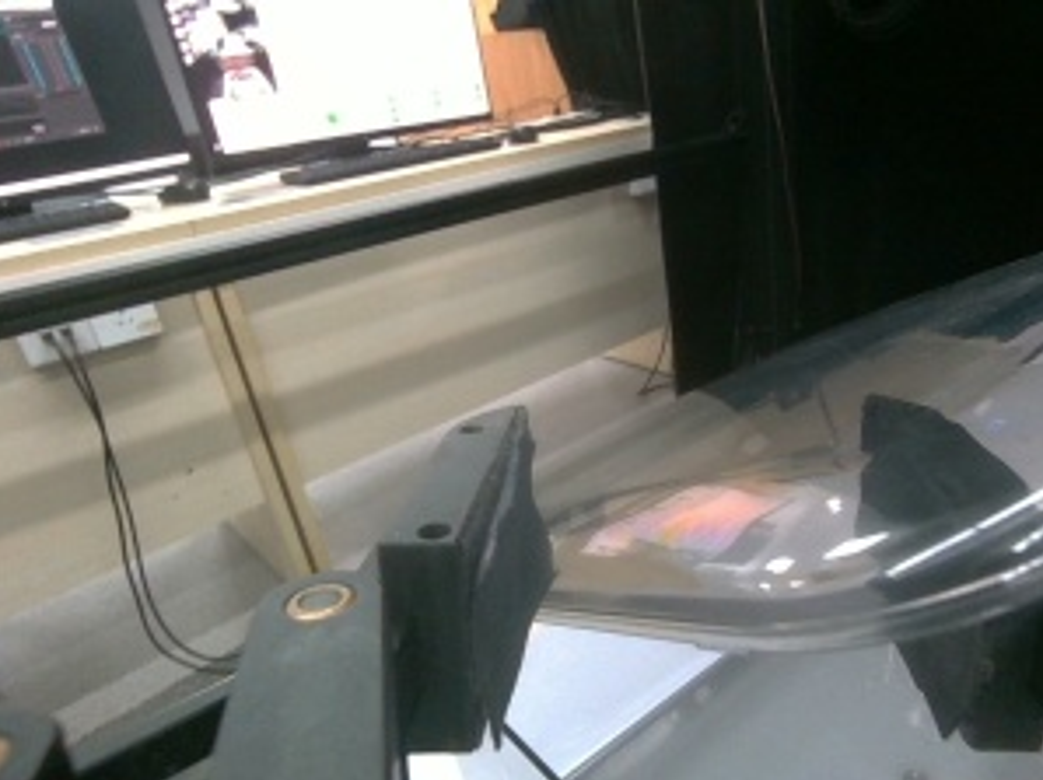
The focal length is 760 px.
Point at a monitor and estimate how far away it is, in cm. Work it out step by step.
Pixel: (316, 78)
Endpoints: (188, 87), (476, 46)
Size in the image = √((476 − 188)² + (87 − 46)²) = 291 px
Real size ≈ 58.2 cm
Depth = focal length × real size / size in the image = 760 × 58.2 / 291 = 152.0 cm
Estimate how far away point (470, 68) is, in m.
1.660
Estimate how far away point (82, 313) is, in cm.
78.0
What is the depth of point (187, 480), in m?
1.236
